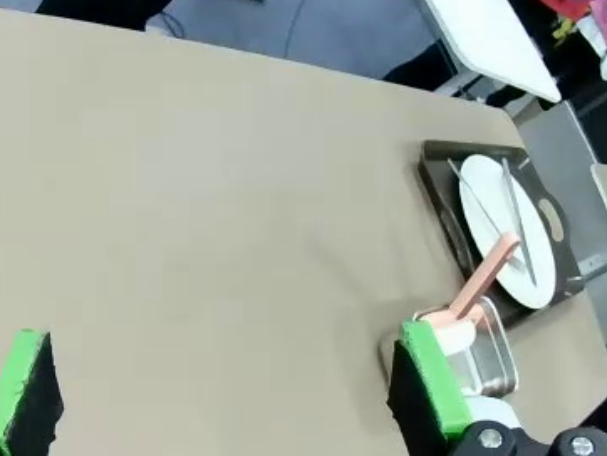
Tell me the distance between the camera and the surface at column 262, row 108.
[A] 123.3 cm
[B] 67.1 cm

[B] 67.1 cm

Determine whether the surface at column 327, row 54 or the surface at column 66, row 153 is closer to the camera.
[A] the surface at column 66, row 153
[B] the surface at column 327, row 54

[A] the surface at column 66, row 153

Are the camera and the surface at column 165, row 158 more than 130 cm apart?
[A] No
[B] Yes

[A] No

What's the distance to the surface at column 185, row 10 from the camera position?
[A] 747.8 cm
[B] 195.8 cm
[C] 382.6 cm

[B] 195.8 cm

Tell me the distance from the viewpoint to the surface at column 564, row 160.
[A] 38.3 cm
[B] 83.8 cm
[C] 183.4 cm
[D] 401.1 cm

[D] 401.1 cm

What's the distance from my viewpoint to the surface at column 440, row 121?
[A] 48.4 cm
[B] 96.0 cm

[B] 96.0 cm

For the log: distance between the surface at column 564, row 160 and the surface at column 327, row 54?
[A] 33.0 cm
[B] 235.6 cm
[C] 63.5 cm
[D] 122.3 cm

[B] 235.6 cm

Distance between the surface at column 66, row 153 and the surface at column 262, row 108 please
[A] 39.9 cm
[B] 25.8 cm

[B] 25.8 cm

